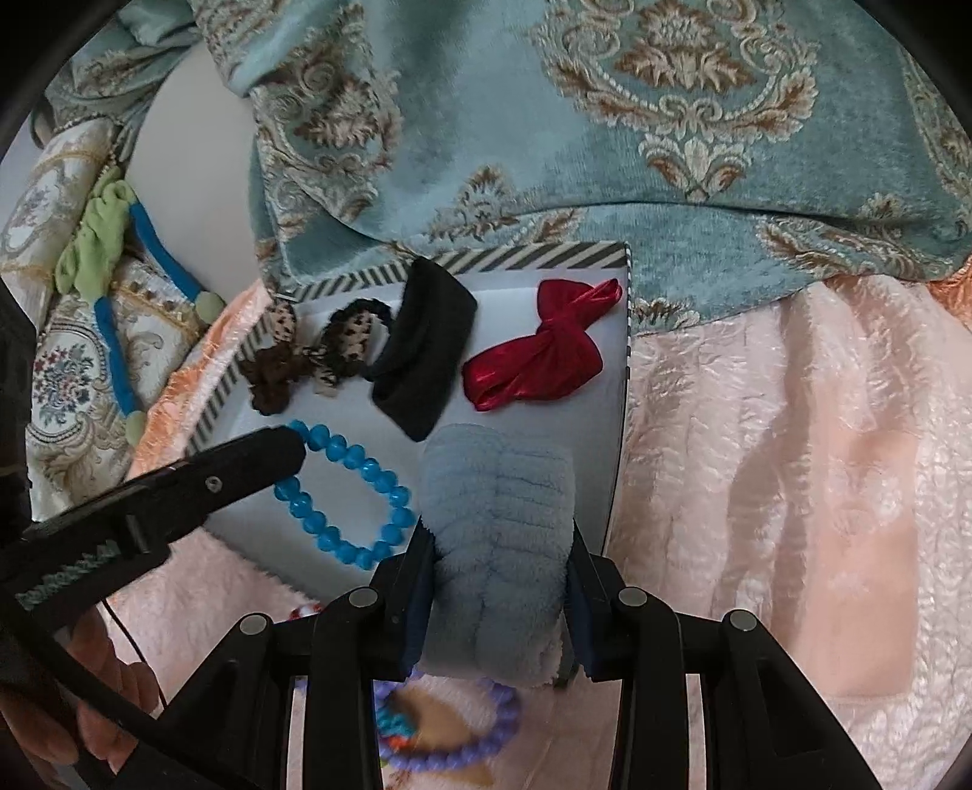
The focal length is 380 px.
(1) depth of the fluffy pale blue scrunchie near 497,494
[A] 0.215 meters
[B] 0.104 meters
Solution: B
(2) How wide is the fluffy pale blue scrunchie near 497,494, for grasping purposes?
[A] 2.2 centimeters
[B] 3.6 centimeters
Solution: B
